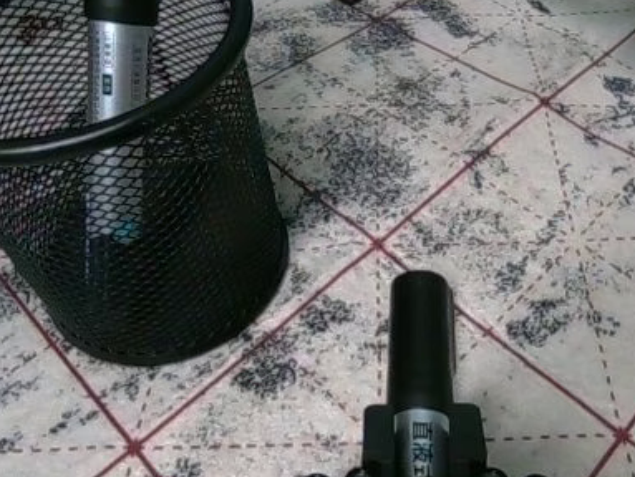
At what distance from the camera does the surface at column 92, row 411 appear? 20.5 cm
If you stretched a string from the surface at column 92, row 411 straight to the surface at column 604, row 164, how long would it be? 20.0 cm
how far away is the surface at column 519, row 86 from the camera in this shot 27.6 cm
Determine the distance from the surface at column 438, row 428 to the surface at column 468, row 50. 19.7 cm
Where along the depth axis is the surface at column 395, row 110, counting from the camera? 27.4 cm
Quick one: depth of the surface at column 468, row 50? 29.5 cm
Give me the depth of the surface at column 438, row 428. 15.4 cm
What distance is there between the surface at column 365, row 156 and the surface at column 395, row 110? 3.0 cm
